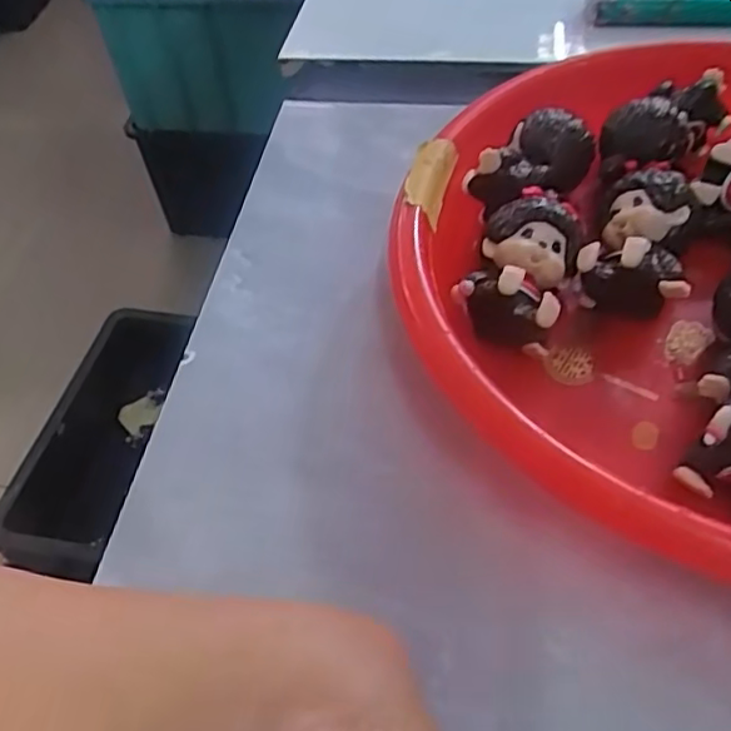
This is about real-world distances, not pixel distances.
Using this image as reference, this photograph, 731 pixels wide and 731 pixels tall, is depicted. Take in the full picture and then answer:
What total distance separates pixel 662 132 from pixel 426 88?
0.331ft

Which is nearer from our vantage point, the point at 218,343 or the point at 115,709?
the point at 115,709

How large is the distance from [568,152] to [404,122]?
0.250ft

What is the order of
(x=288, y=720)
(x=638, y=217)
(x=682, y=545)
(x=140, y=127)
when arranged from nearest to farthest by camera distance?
(x=288, y=720) → (x=682, y=545) → (x=638, y=217) → (x=140, y=127)

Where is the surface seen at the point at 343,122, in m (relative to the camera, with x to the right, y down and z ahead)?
(-0.008, -0.088, 0.267)

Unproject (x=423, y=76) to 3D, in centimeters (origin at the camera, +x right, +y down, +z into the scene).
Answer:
(2.2, -11.0, 28.2)

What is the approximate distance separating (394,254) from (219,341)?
0.053 metres

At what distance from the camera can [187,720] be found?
0.083m

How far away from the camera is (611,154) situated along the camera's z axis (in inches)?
8.30

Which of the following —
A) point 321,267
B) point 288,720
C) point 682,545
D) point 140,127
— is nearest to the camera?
point 288,720

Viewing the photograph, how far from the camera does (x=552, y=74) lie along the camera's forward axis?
0.745 ft

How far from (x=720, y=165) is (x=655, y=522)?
11.1 centimetres

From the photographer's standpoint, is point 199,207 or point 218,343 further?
point 199,207

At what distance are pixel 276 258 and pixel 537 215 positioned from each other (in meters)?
0.077

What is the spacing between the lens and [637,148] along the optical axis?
20.7 centimetres

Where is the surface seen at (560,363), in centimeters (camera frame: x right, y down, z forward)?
(4.7, 0.0, 18.0)

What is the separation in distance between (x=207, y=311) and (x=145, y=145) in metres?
1.404

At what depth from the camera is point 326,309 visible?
0.204m

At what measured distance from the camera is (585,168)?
0.214 meters

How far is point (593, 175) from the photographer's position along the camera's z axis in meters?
0.215

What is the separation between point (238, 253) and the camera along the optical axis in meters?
0.217

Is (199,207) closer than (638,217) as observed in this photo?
No

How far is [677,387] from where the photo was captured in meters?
0.173
